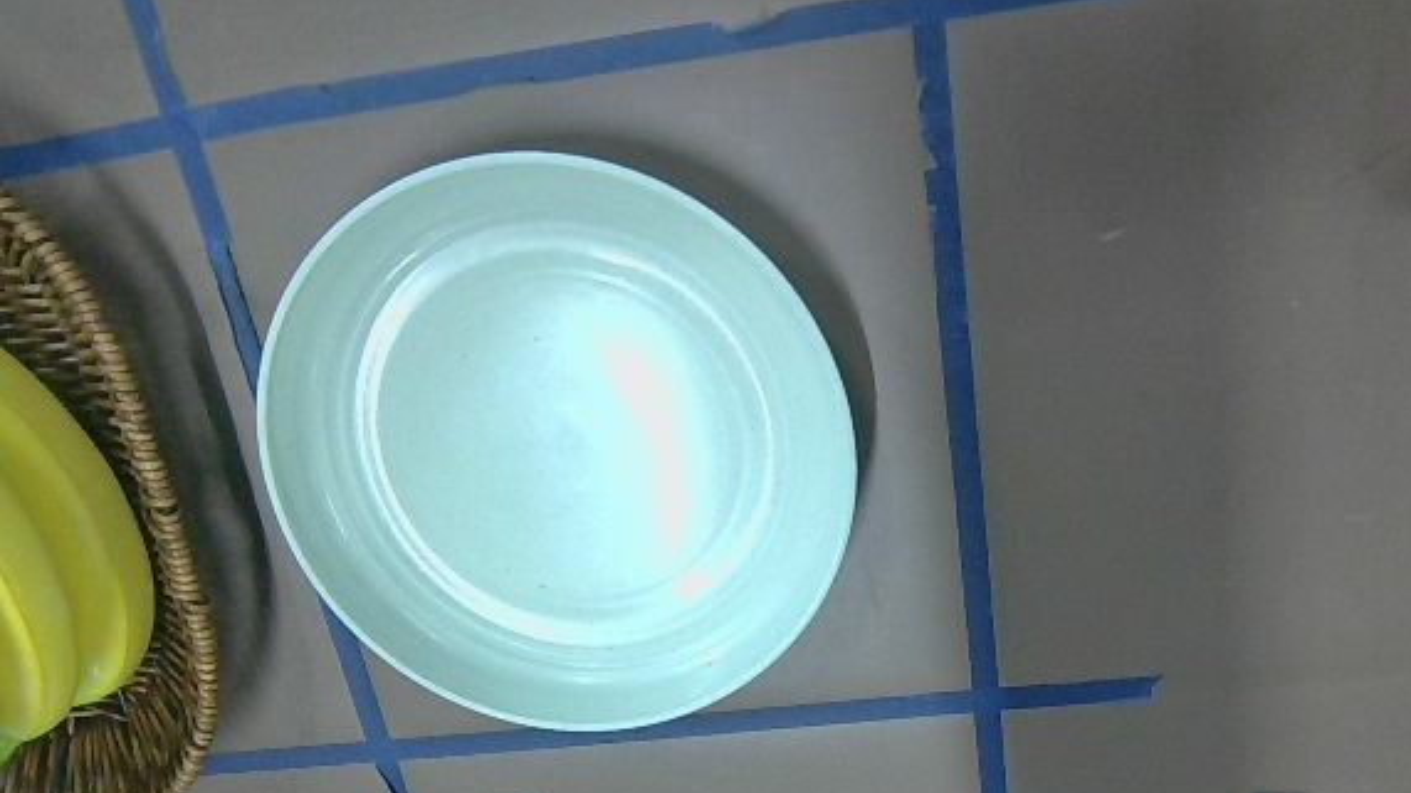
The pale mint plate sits 0.39 m from the camera.
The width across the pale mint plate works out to 0.20 m.
